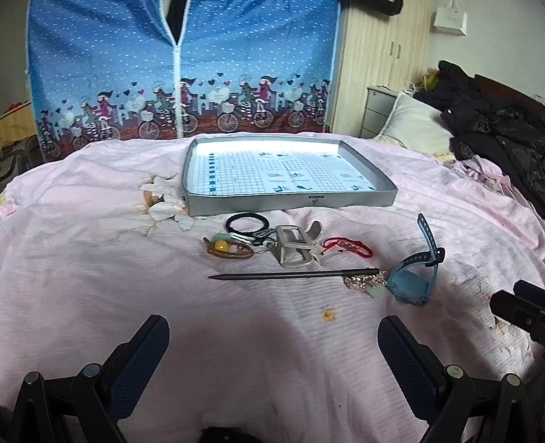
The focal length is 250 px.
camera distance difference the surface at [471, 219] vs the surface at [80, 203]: 7.3 centimeters.
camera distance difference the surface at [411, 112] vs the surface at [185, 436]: 76.9 centimeters.
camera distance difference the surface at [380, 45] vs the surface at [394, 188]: 68.0 centimeters.
